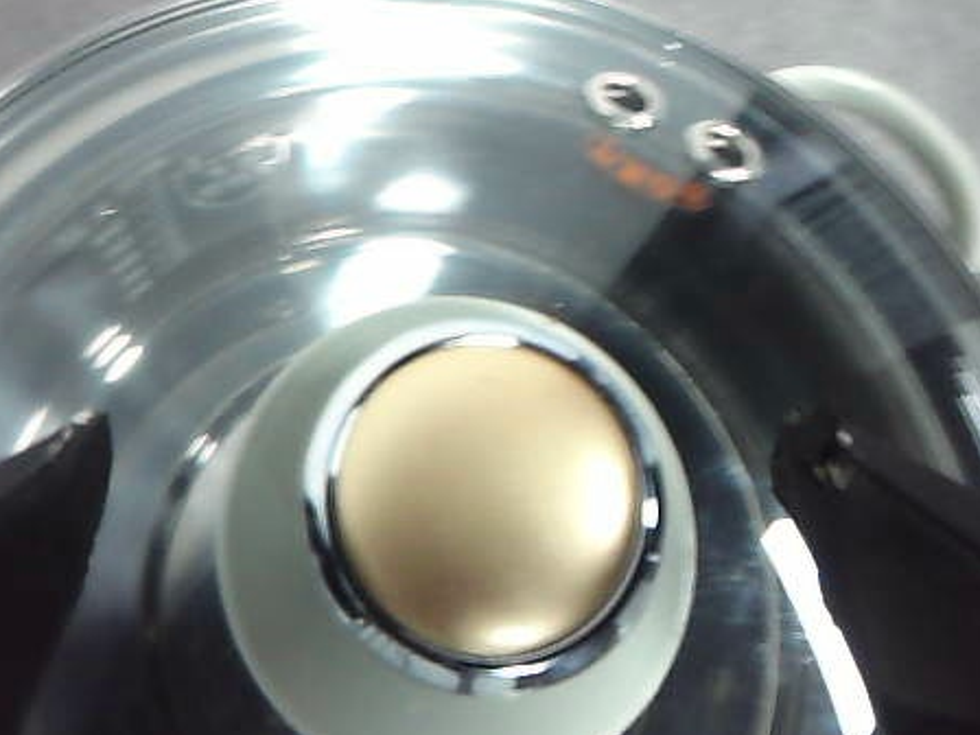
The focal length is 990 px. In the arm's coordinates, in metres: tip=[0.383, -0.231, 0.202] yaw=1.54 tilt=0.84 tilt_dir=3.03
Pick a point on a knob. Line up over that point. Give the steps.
Knob: at (484, 537)
Where the gripper would land: (448, 442)
Offset right in the picture ≈ 0.004 m
Offset up in the picture ≈ -0.013 m
Picture right, in the arm's axes = (cos(yaw), sin(yaw)) = (cos(1.54), sin(1.54)) = (0.031, 1.000)
Picture up, in the arm's axes = (-sin(yaw), cos(yaw)) = (-1.000, 0.031)
Move = offset right × picture right + offset up × picture up = 0.004 × (0.031, 1.000) + (-0.013) × (-1.000, 0.031) = (0.013, 0.004) m
Goal = tip + move = (0.383, -0.231) + (0.013, 0.004) = (0.396, -0.227) m
Distance to move = √(0.013² + 0.004²) = 0.014 m
Lined up before the move (within 0.02 m)? 0.014 < 0.02, so yes
